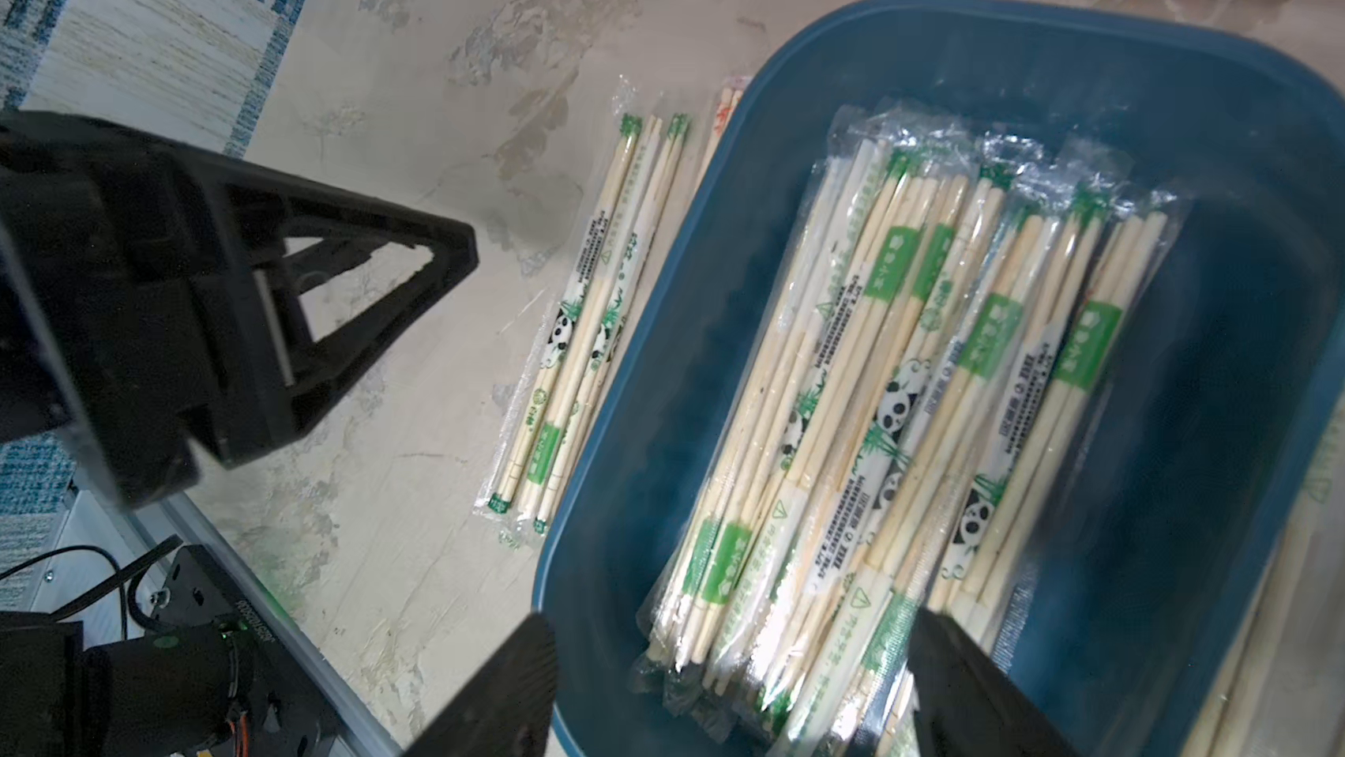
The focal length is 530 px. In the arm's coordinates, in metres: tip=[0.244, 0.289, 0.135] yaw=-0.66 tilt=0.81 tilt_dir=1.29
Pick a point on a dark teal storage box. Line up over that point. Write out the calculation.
Dark teal storage box: pixel (1259, 307)
Where the gripper would land: (844, 591)
Offset right in the image: about 0.121 m
Offset up in the image: about 0.076 m
Image right, in the arm's axes = (cos(yaw), sin(yaw)) = (cos(-0.66), sin(-0.66)) = (0.790, -0.613)
Image up, in the arm's axes = (-sin(yaw), cos(yaw)) = (0.613, 0.790)
Move = offset right * image right + offset up * image up = 0.121 * (0.790, -0.613) + 0.076 * (0.613, 0.790) = (0.142, -0.014) m
Goal = tip + move = (0.244, 0.289) + (0.142, -0.014) = (0.386, 0.275) m
Distance to move = sqrt(0.142^2 + (-0.014)^2) = 0.143 m
Already lined up (within 0.02 m)? 0.143 >= 0.02, so no
